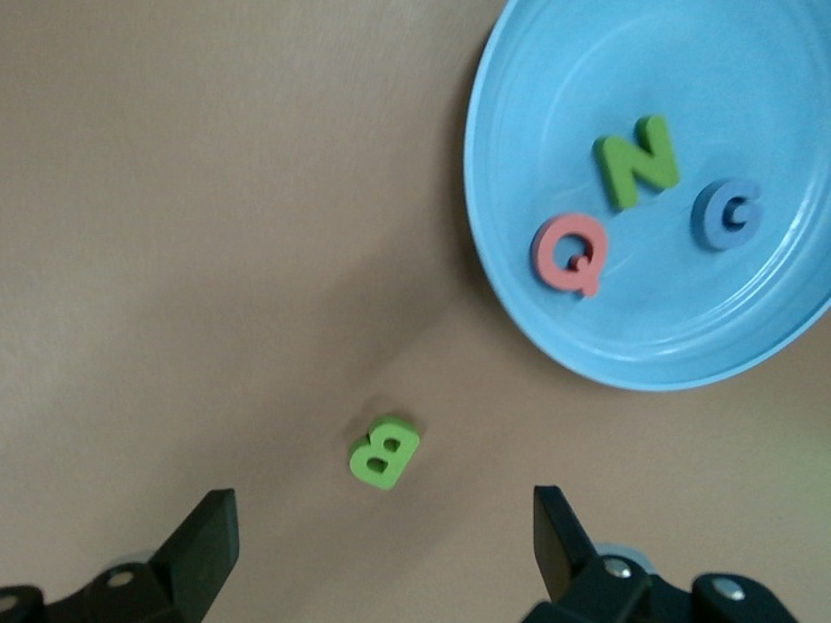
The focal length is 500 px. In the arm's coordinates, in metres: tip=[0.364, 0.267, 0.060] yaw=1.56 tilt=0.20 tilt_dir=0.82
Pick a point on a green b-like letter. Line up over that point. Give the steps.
Green b-like letter: pixel (379, 457)
Spot straight below the gripper: (370, 408)
Offset right in the picture ~ 0.003 m
Offset up in the picture ~ -0.020 m
Picture right, in the arm's axes = (cos(yaw), sin(yaw)) = (cos(1.56), sin(1.56)) = (0.011, 1.000)
Picture up, in the arm's axes = (-sin(yaw), cos(yaw)) = (-1.000, 0.011)
Move = offset right * picture right + offset up * picture up = 0.003 * (0.011, 1.000) + (-0.020) * (-1.000, 0.011) = (0.020, 0.003) m
New position = tip + move = (0.364, 0.267) + (0.020, 0.003) = (0.384, 0.270) m
Distance to move = sqrt(0.020**2 + 0.003**2) = 0.02022 m
Lined up before moving (within 0.02 m)? 0.02022 >= 0.02, so no
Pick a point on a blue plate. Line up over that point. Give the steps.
Blue plate: pixel (684, 314)
Spot straight below the gripper: (370, 408)
Offset right in the picture ~ 0.151 m
Offset up in the picture ~ 0.038 m
Picture right, in the arm's axes = (cos(yaw), sin(yaw)) = (cos(1.56), sin(1.56)) = (0.011, 1.000)
Picture up, in the arm's axes = (-sin(yaw), cos(yaw)) = (-1.000, 0.011)
Move = offset right * picture right + offset up * picture up = 0.151 * (0.011, 1.000) + 0.038 * (-1.000, 0.011) = (-0.036, 0.151) m
New position = tip + move = (0.364, 0.267) + (-0.036, 0.151) = (0.328, 0.418) m
Distance to move = sqrt((-0.036)**2 + 0.151**2) = 0.155 m
Lined up before moving (within 0.02 m)? 0.155 >= 0.02, so no
